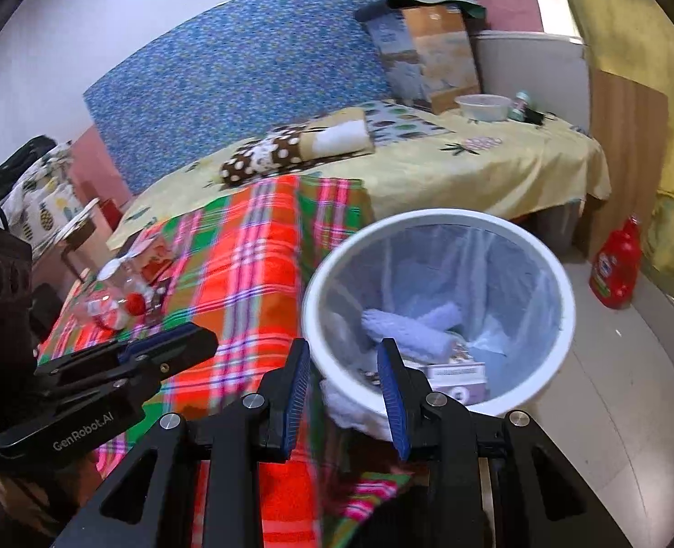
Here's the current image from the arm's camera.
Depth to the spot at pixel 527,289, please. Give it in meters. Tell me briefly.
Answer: About 0.247 metres.
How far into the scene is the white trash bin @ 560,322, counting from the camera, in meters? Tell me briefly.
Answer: The camera is 0.162 metres from the white trash bin @ 560,322.
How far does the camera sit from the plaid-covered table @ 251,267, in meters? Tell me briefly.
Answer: Estimated at 0.307 metres.
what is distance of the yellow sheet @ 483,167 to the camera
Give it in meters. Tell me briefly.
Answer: Estimated at 0.560 metres.
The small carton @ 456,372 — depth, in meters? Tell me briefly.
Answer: The camera is 0.199 metres from the small carton @ 456,372.
